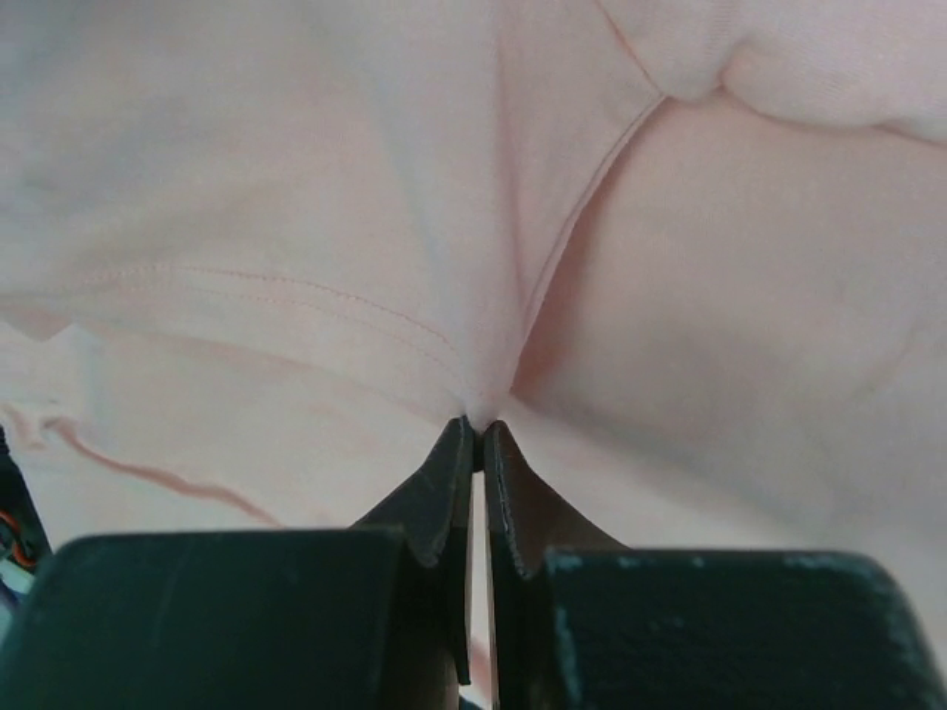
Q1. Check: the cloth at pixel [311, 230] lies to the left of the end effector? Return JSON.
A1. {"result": true}

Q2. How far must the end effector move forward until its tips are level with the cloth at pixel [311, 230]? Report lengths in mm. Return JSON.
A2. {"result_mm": 51}

